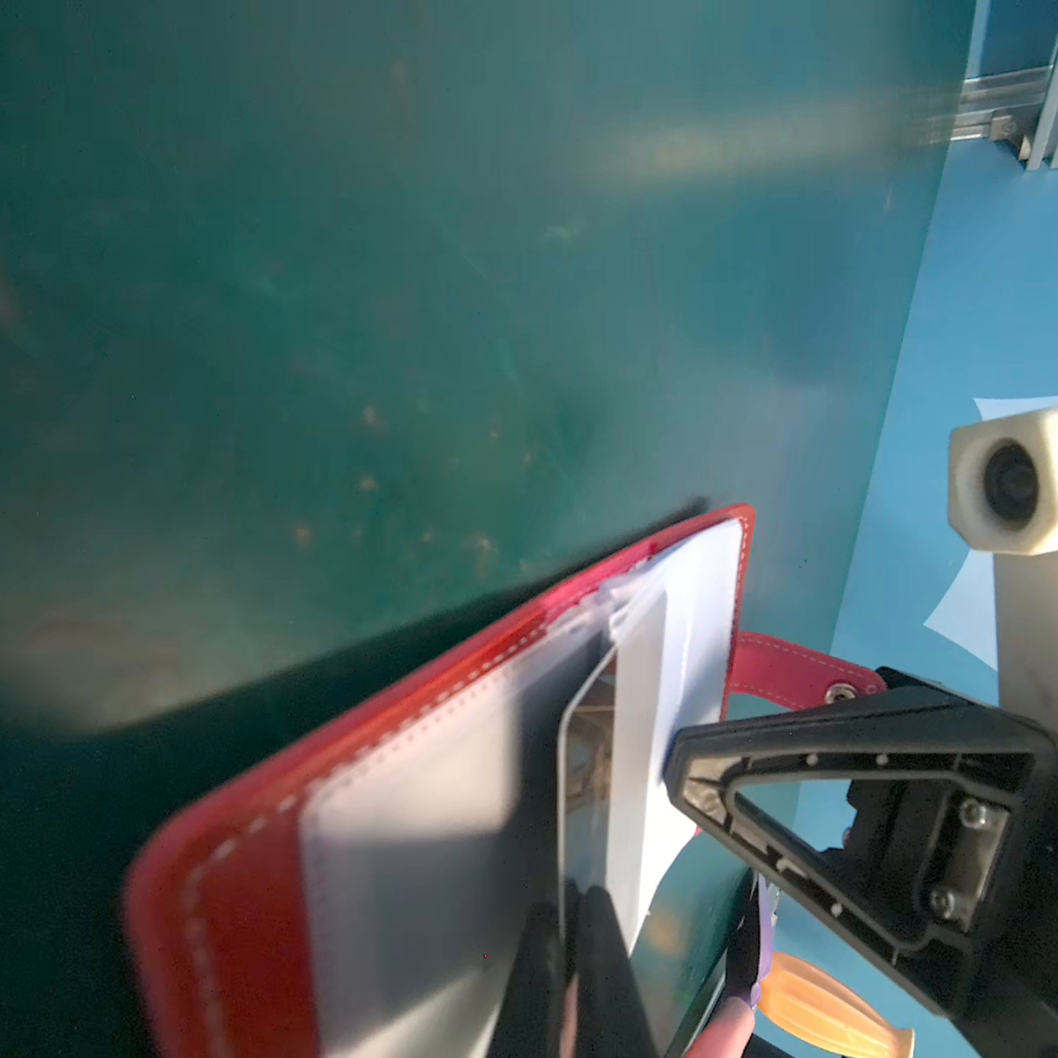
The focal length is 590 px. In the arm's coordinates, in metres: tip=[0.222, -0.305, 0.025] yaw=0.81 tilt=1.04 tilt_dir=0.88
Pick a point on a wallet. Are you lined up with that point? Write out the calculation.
Wallet: pixel (393, 817)
Where the gripper would land if lowered vertically: (518, 863)
Gap right in the picture ≈ -0.023 m
Gap up in the picture ≈ 0.029 m
Picture right, in the arm's axes = (cos(yaw), sin(yaw)) = (cos(0.81), sin(0.81)) = (0.689, 0.724)
Picture up, in the arm's axes = (-sin(yaw), cos(yaw)) = (-0.724, 0.689)
Move = gap right * picture right + gap up * picture up = -0.023 * (0.689, 0.724) + 0.029 * (-0.724, 0.689) = (-0.037, 0.003) m
Target = tip + move = (0.222, -0.305) + (-0.037, 0.003) = (0.185, -0.302) m
Length of the move = sqrt((-0.037)^2 + 0.003^2) = 0.037 m
Lined up (within 0.02 m)? 0.037 >= 0.02, so no
